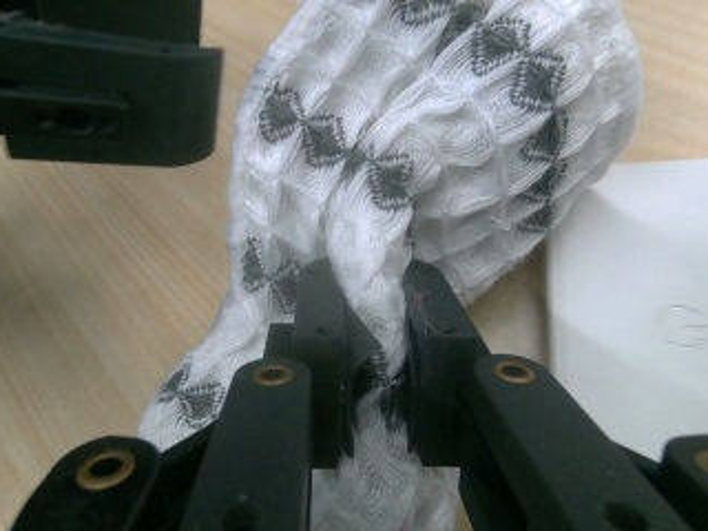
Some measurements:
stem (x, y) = not in view
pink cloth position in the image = not found
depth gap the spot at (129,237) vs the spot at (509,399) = 11 centimeters
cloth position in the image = (428,142)
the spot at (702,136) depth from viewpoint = 14 centimeters
